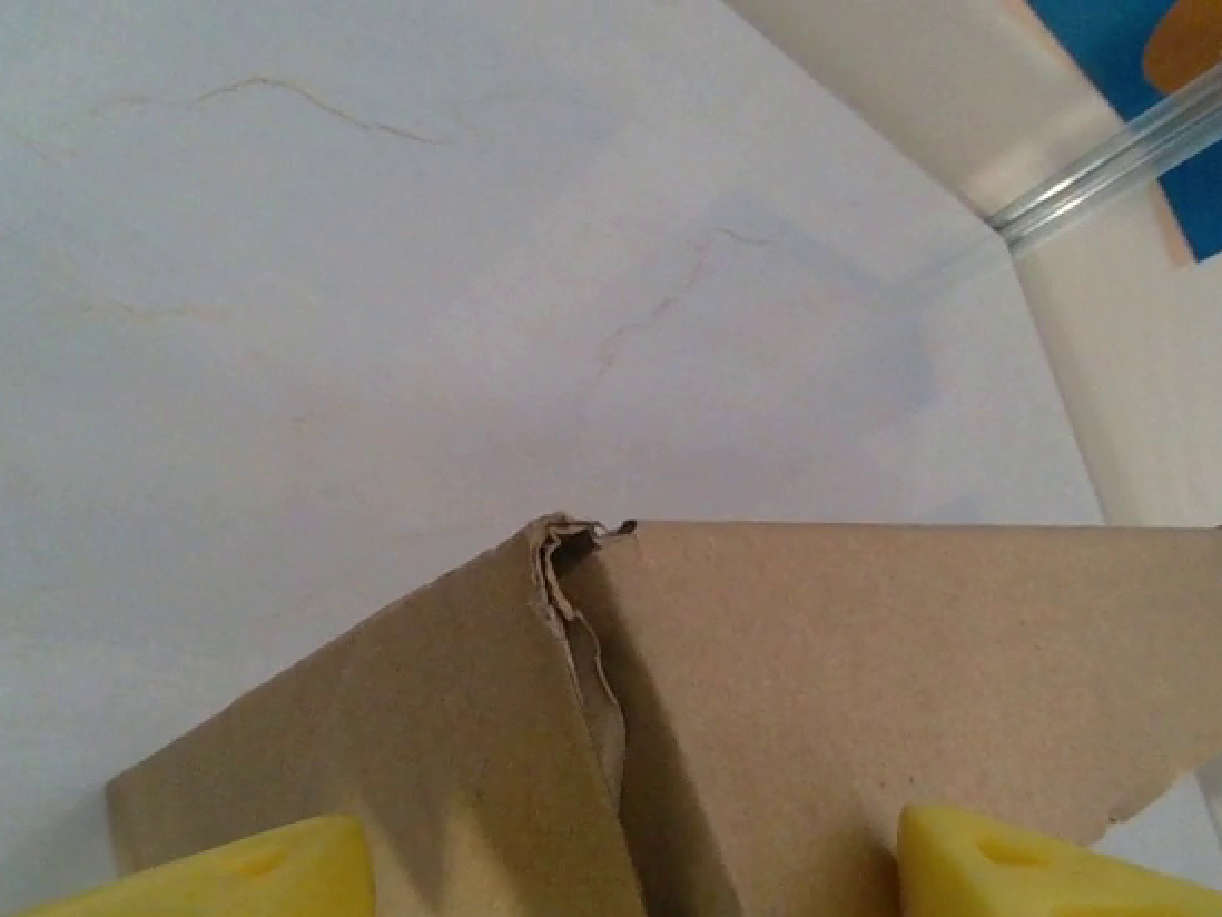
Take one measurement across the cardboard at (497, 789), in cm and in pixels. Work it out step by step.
Real size ≈ 19.3 cm
Edge pixels: (114, 782), (1145, 802)
Size in pixels = √((1145 - 114)² + (802 - 782)²) = 1031 px
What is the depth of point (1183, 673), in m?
0.187
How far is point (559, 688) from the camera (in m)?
0.089
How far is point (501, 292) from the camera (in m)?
0.326
